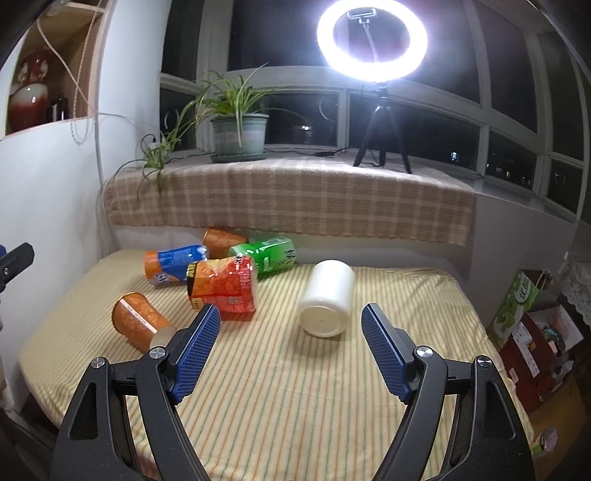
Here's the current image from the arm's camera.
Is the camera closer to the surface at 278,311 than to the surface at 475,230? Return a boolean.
true

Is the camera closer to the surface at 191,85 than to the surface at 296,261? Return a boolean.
false

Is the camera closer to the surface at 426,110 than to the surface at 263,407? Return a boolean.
false

